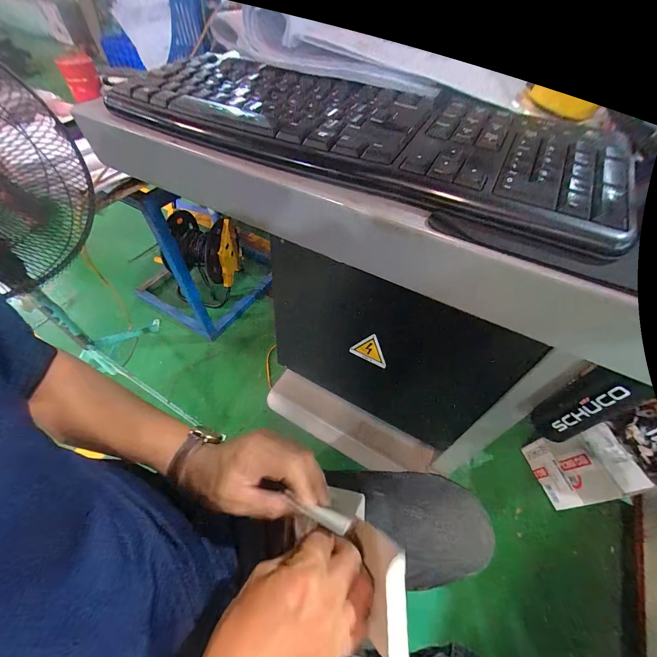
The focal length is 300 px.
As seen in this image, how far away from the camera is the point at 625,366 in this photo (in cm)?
47.9

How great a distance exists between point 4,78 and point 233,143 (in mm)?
494

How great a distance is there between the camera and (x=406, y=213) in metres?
0.205

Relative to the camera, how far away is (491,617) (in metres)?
0.984

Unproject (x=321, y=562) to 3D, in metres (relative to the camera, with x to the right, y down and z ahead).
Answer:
(-0.006, 0.194, 0.248)

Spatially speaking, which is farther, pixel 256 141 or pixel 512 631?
pixel 512 631

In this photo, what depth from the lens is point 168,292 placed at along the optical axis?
1.641 metres

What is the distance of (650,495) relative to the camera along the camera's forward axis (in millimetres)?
914

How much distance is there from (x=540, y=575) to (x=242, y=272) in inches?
69.23

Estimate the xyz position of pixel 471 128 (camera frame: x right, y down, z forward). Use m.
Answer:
(0.109, -0.152, 0.229)

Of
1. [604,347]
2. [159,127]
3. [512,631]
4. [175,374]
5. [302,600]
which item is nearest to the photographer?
[302,600]

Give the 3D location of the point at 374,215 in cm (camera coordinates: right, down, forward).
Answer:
(3.2, -7.9, 20.9)

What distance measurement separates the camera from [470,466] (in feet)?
3.820

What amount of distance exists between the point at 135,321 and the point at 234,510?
4.859ft

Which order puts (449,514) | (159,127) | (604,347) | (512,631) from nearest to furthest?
(159,127) → (449,514) → (604,347) → (512,631)

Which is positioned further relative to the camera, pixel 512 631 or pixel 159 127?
pixel 512 631

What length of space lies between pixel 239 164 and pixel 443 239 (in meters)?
0.171

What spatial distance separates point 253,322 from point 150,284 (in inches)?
25.68

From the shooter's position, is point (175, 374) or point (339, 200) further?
point (175, 374)

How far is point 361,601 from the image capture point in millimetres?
253

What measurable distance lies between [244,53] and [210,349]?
4.092 feet

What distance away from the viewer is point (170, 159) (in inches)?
11.10

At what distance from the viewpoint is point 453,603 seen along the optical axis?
40.59 inches
